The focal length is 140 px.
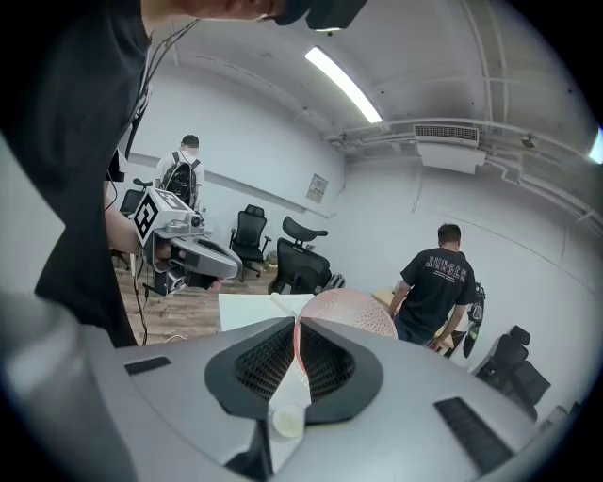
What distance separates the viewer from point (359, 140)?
7.624 feet

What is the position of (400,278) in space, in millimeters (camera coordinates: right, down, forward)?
(1787, 559, 2148)

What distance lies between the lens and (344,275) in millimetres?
3084

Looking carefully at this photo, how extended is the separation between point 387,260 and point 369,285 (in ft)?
1.996

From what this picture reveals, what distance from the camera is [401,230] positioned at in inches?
88.66

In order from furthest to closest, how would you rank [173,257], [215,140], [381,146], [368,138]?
[381,146]
[368,138]
[215,140]
[173,257]

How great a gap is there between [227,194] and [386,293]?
294.8 cm

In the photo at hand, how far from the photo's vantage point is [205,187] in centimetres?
205.7

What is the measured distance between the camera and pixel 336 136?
2.349 meters

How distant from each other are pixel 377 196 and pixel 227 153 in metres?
2.975

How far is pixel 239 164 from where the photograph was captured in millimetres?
2146

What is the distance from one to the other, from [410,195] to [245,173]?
3019mm

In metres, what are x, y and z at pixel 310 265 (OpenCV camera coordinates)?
(0.096, 0.162, 1.156)

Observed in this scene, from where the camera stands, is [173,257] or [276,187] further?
[276,187]

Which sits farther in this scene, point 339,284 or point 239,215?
point 339,284

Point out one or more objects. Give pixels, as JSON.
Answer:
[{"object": "pink basket", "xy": [351, 311]}, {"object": "black shirt", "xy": [437, 281]}, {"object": "cup", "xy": [287, 421]}]

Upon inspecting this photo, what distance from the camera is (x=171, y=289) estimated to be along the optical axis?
0.175 meters

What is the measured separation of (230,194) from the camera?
7.598ft
